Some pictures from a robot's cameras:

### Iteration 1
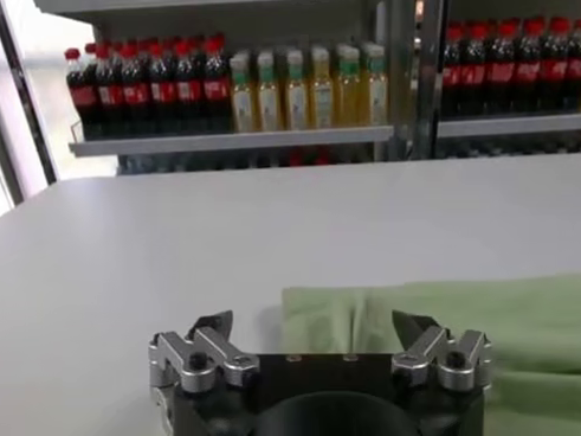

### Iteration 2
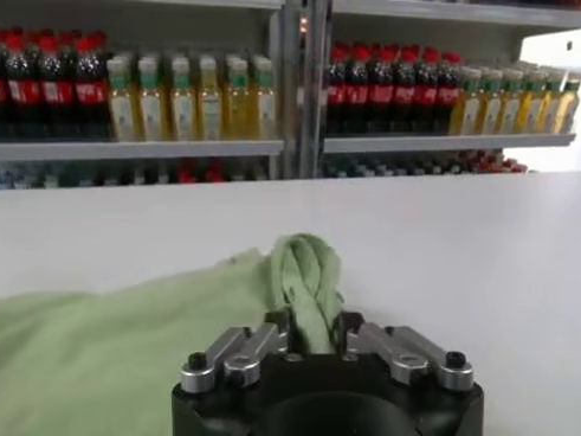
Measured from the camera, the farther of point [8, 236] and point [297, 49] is point [297, 49].
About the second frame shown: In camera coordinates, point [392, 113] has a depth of 113.4 cm.
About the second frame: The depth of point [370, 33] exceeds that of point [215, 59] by 29.2 cm.
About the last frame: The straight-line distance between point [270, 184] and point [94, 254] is 24.6 cm.
